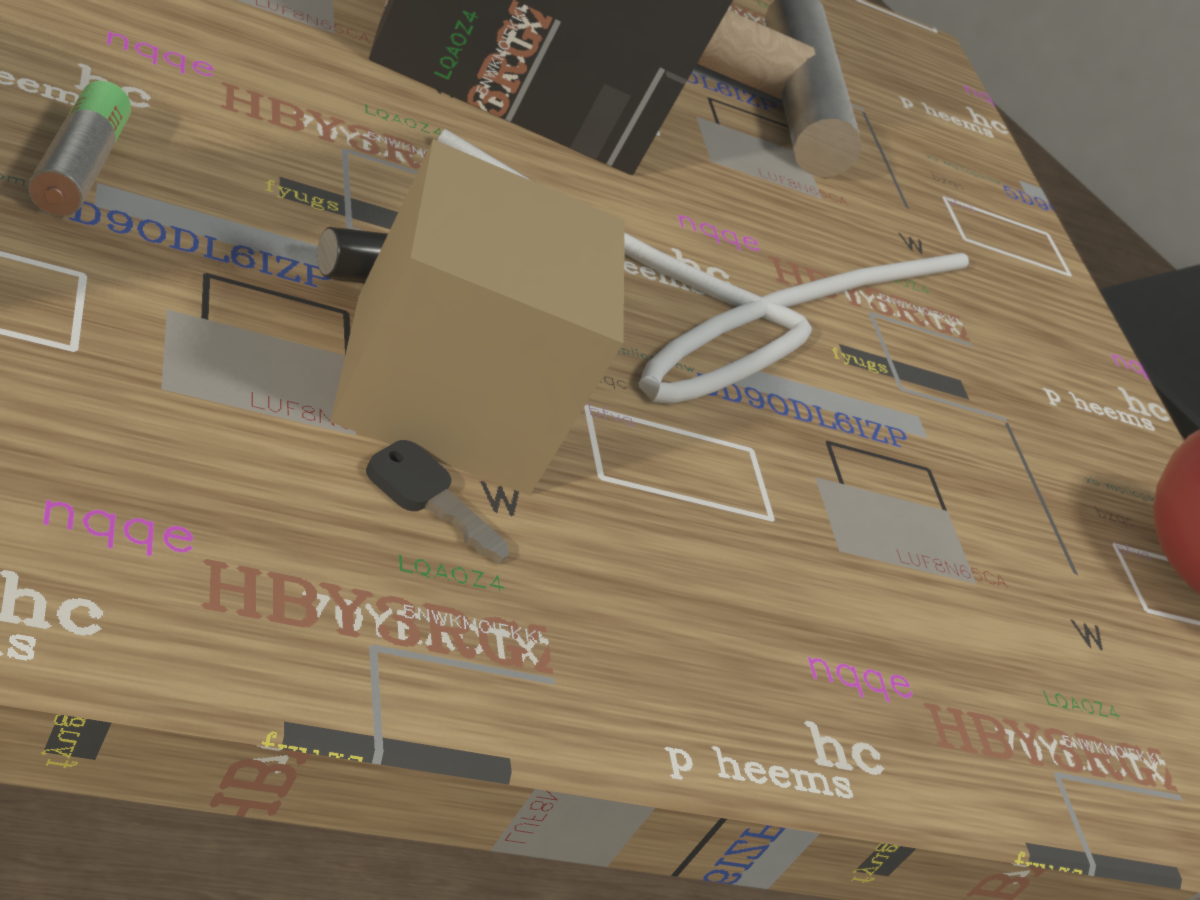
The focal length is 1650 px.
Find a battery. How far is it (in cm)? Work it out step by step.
Position in the image: (79, 149)
Opposite edges: (56, 135), (104, 161)
Size in the image = sqrt((104 - 56)^2 + (161 - 135)^2) = 55 px
Real size ≈ 1.4 cm
Distance = focal length * real size / size in the image = 1650 * 1.4 / 55 = 42.0 cm
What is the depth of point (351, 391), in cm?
42.1
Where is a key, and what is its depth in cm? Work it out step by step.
Position in the image: (431, 492)
Opposite edges: (381, 451), (504, 560)
Size in the image = sqrt((504 - 381)^2 + (560 - 451)^2) = 164 px
Real size ≈ 4.3 cm
Distance = focal length * real size / size in the image = 1650 * 4.3 / 164 = 43.3 cm
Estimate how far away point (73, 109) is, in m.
0.454
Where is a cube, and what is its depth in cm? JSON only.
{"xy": [484, 320], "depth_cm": 40.6}
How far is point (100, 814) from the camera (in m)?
1.408
